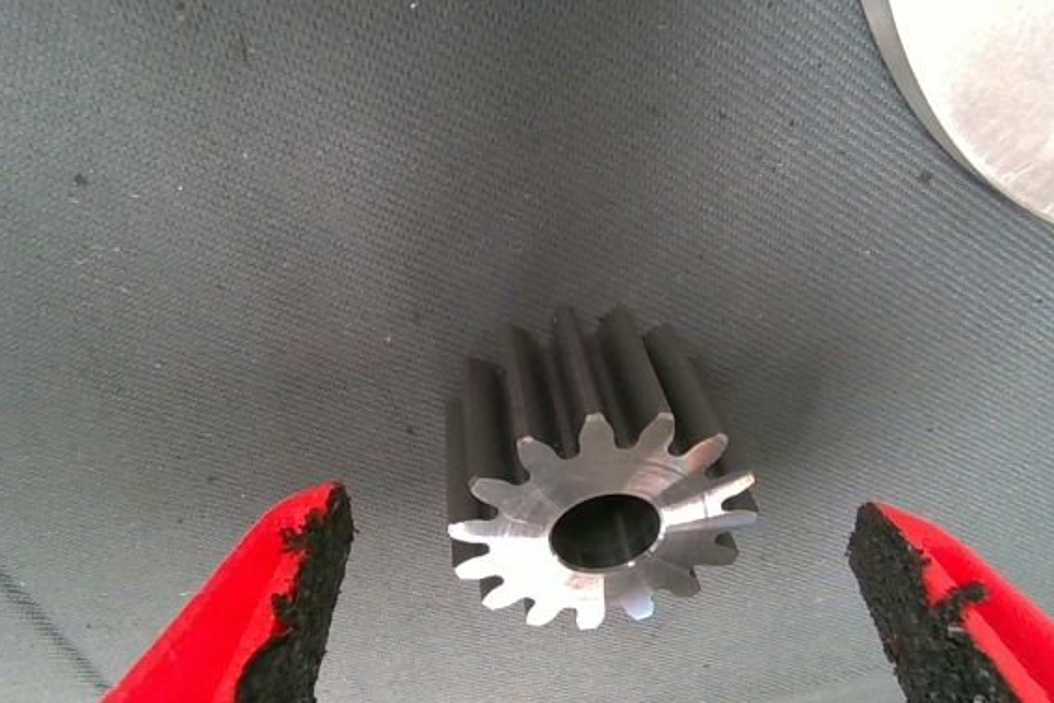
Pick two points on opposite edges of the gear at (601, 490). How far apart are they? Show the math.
Actual span ≈ 4.1 cm
Opposite edges: (596, 334), (605, 615)
Span in pixels = √((605 − 596)² + (615 − 334)²) = 281 px
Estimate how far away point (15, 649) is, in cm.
13.2
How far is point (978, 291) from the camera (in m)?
0.113
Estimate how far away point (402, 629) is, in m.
0.144
